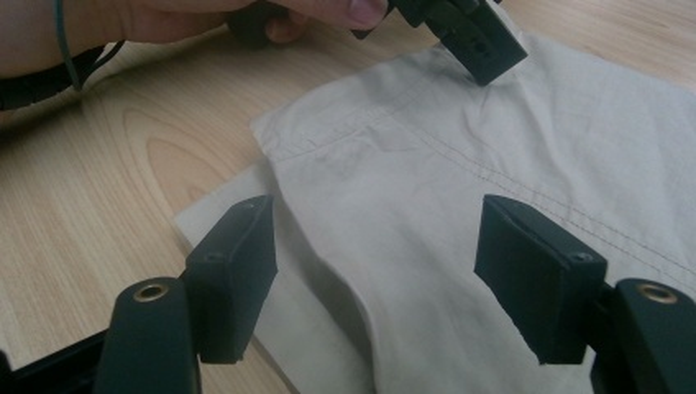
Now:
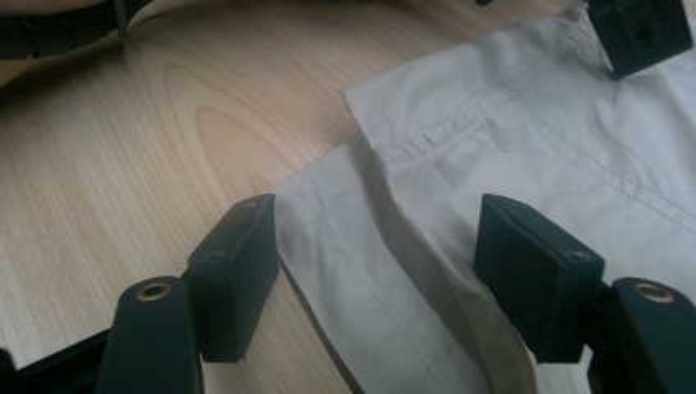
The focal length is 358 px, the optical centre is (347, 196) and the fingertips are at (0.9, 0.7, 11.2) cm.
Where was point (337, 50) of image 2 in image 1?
[263, 85]
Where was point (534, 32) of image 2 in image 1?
[411, 60]
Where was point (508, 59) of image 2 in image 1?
[388, 82]
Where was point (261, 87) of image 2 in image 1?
[200, 120]
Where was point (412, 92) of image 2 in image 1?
[299, 112]
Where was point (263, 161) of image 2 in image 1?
[199, 175]
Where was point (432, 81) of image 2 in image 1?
[318, 103]
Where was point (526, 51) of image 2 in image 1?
[405, 75]
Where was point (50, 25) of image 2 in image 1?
[13, 85]
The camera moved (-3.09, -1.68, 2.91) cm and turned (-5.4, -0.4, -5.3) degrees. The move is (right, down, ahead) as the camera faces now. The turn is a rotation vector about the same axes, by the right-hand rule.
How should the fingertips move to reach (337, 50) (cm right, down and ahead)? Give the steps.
Same point in image 1: (263, 85)
Lens distortion: small
Without the rotation = (263, 85) rotated by (5.4, 0.4, 5.3) degrees = (275, 39)
Disparity in x = 275 - 337 = -62 px
Pixels from centre = 275 - 347 = -72 px
Depth = (focal length * move right - pixels from centre * move ahead) / disparity = (358 * (-3.09) - (-72) * 2.91) / (-62) = (-1106.22 - (-209.52)) / (-62) = -896.7 / (-62) = 14.5 cm
Right of the camera = (x - centre x) * depth / focal length = (337 - 347) * 14.5 / 358 = -0.4 cm
Down from the camera = (y - centre y) * depth / focal length = (50 - 196) * 14.5 / 358 = -5.9 cm
From the fingertips = (right, down, depth) - fingertips = (-0.4, -5.9, 14.5) - (0.9, 0.7, 11.2) = (-1.3, -6.6, 3.3) cm
Is that point where the fingertips would close? no
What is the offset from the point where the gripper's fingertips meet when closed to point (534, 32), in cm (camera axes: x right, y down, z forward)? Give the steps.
Same point in image 1: (411, 60)
Lens distortion: small
Without the rotation = (411, 60) rotated by (5.4, 0.4, 5.3) degrees = (431, 27)
Disparity in x = 431 - 534 = -103 px
Pixels from centre = 431 - 347 = 84 px
Depth = (focal length * move right - pixels from centre * move ahead) / disparity = (358 * (-3.09) - 84 * 2.91) / (-103) = (-1106.22 - 244.44) / (-103) = -1350.66 / (-103) = 13.1 cm
Right of the camera = (x - centre x) * depth / focal length = (534 - 347) * 13.1 / 358 = 6.8 cm
Down from the camera = (y - centre y) * depth / focal length = (32 - 196) * 13.1 / 358 = -6.0 cm
From the fingertips = (right, down, depth) - fingertips = (6.8, -6.0, 13.1) - (0.9, 0.7, 11.2) = (5.9, -6.7, 1.9) cm
Is that point where the fingertips would close? no
